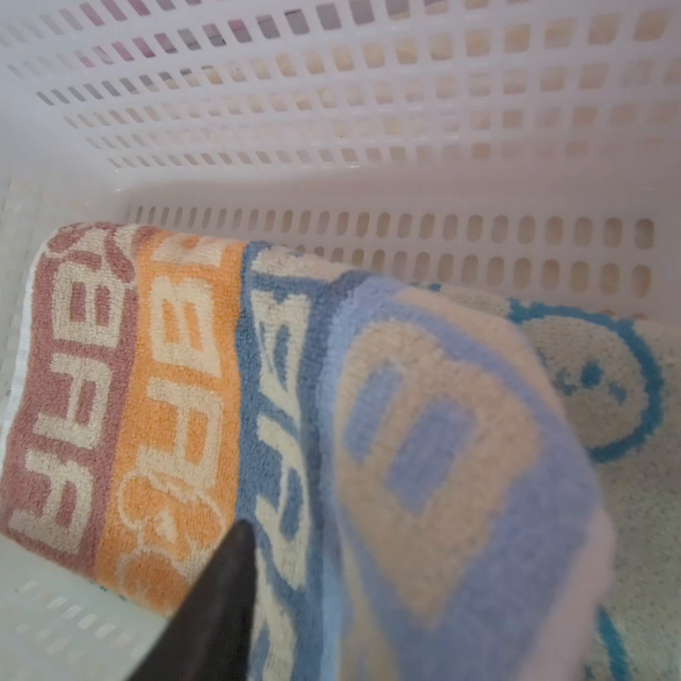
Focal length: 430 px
Operator: How far do the arm's fingertips sit from the white basket seen at x=623, y=114? Reply in plain English.
Robot: The white basket seen at x=623, y=114 sits 5.5 inches from the gripper's fingertips.
